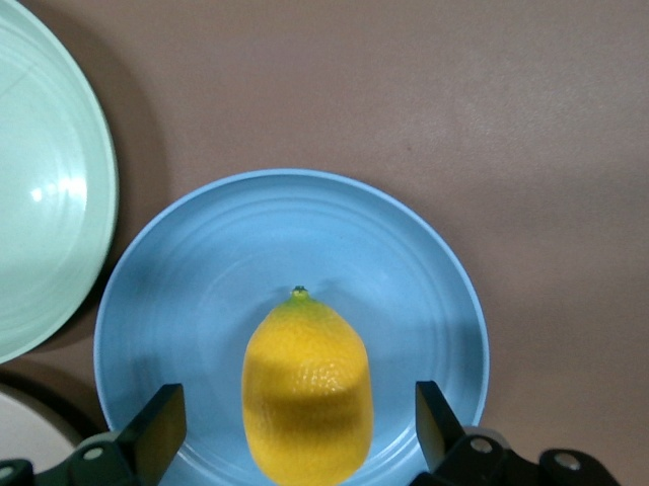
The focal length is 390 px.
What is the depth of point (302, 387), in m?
0.154
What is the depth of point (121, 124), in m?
0.208
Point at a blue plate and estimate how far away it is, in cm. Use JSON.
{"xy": [405, 252], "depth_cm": 19.6}
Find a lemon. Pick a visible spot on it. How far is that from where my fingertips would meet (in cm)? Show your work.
Where the fingertips would meet: at (301, 387), depth ≈ 16.4 cm
Lemon: at (306, 400), depth ≈ 15.4 cm
Ahead = object depth − fingertip depth = 15.4 − 16.4 = -1.0 cm
Right of the fingertips ≈ 0.3 cm
Down from the fingertips ≈ 0.2 cm
Total distance = √(ahead² + right² + down²) = √((-1.0)² + 0.3² + 0.2²) = 1.1 cm
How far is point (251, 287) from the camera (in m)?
0.208
